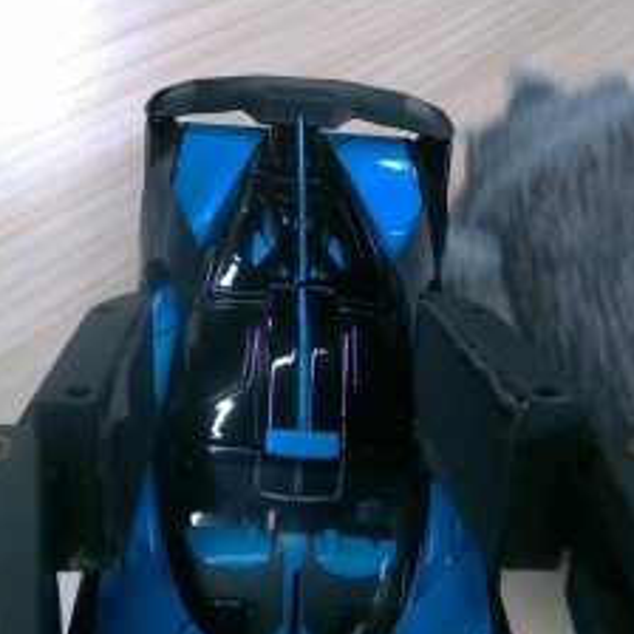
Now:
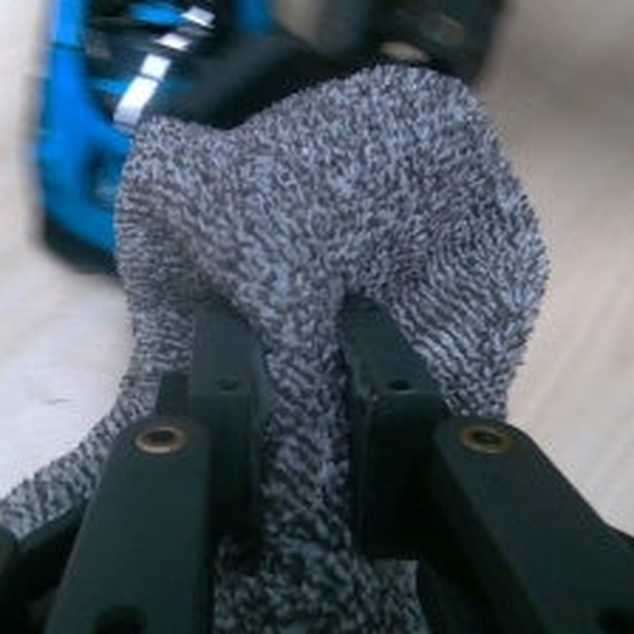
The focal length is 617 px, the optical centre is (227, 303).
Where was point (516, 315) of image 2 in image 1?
moved
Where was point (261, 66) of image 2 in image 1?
moved
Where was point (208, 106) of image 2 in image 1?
moved
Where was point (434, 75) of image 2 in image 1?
moved
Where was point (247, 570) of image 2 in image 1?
moved
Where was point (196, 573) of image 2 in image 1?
on the gripper
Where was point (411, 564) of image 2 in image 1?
on the gripper
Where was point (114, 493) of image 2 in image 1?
on the gripper
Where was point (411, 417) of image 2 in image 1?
on the gripper
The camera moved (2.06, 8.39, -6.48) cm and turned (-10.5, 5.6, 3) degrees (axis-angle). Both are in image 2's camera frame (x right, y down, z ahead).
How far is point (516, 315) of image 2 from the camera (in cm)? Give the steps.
In image 1: it moved, so can't triangulate
Estimated depth: about 9.9 cm
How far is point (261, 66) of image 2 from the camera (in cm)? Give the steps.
In image 1: it moved, so can't triangulate
Estimated depth: about 13.0 cm
